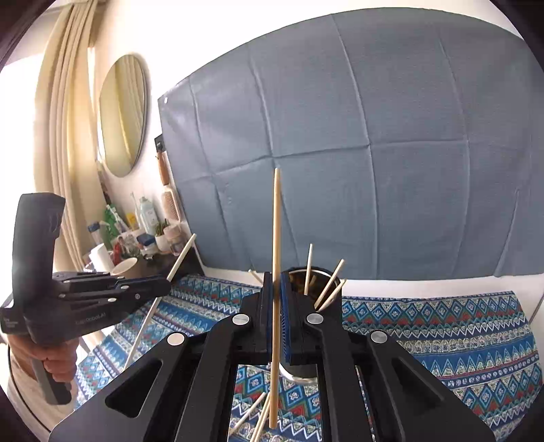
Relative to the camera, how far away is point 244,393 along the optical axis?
26.4 centimetres

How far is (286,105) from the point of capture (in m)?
0.387

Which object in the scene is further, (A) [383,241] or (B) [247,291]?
(B) [247,291]

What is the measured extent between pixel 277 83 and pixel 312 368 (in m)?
0.530

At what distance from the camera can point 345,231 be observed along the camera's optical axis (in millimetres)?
439

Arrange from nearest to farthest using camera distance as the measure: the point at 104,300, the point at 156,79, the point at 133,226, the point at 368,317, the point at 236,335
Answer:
the point at 236,335 → the point at 104,300 → the point at 368,317 → the point at 156,79 → the point at 133,226

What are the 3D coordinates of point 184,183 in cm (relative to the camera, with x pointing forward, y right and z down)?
(62.0, -27.9, -13.9)

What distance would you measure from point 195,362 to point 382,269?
46.9cm

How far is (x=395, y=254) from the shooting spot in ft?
1.315

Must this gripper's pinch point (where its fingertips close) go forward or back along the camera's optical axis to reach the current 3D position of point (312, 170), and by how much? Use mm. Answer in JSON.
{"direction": "forward", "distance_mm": 290}

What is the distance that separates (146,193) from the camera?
2.444 ft

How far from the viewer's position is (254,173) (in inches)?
19.15

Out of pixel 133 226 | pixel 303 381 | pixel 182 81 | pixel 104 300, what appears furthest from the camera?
pixel 133 226

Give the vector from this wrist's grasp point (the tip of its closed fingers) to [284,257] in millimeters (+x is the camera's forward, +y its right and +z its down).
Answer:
(418, 33, 44)

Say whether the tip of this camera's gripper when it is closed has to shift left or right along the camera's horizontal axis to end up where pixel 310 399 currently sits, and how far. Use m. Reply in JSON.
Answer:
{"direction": "right", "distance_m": 0.059}

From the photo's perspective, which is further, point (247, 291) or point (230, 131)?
point (247, 291)

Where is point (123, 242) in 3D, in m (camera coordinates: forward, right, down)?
(0.790, -0.680, 0.076)

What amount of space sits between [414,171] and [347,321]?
1.053 ft

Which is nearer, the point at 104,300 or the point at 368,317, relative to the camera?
the point at 104,300

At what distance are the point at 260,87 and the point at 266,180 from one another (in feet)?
0.723

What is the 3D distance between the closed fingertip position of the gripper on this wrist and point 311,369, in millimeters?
224

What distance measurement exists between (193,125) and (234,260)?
42.8 cm

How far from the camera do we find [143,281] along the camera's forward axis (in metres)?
0.166

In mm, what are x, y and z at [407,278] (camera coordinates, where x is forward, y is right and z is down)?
(407, 321, 123)

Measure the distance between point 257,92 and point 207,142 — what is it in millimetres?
196

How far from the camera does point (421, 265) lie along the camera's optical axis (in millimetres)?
378

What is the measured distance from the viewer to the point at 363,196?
389 millimetres
